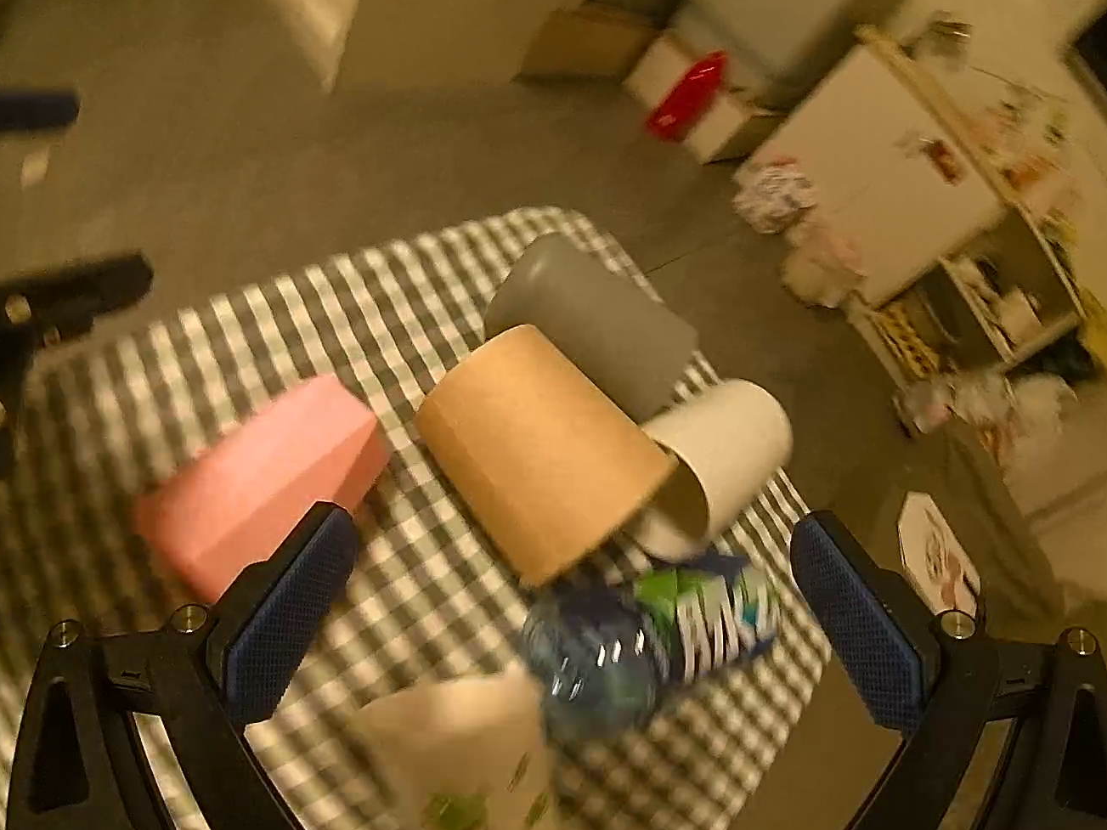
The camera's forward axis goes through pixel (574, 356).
<question>Estimate the camera-relative 3D coordinates of the bottle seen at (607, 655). Units: centimetres. Axes: x right, y down, z forward.</question>
<answer>(1.2, 11.3, 17.6)</answer>
